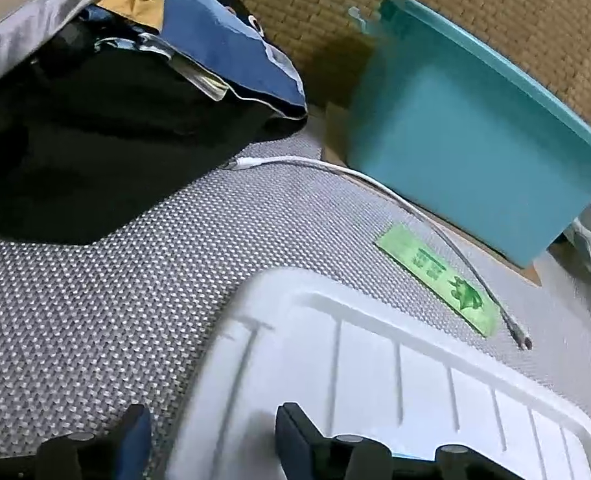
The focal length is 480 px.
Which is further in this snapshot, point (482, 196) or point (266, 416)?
point (482, 196)

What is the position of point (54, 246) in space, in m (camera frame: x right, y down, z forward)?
(-0.105, 0.001, 0.194)

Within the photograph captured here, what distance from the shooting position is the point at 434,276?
33.1 centimetres

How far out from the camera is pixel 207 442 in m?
0.14

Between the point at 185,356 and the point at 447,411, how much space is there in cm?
12.6

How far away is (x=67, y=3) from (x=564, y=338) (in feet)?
1.50

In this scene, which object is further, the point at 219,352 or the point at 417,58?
the point at 417,58

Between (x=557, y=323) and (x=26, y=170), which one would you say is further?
(x=557, y=323)

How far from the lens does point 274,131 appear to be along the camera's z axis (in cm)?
39.6

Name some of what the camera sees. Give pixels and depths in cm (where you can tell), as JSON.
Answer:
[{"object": "green card", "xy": [443, 280], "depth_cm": 33.3}, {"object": "white cable", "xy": [378, 186]}, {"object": "white plastic lid", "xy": [398, 387], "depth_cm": 21.0}, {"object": "teal bin", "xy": [469, 141], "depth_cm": 37.8}]

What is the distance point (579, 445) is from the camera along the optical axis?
25.1 centimetres

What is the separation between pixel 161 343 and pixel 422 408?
0.12 metres

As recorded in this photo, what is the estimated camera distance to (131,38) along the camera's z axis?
28.4cm

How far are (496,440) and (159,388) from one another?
0.17 meters

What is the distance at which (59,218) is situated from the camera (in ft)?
0.62

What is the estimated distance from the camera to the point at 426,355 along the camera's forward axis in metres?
0.24

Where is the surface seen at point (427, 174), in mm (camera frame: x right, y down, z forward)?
(113, -57, 402)

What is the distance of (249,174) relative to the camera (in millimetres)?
331
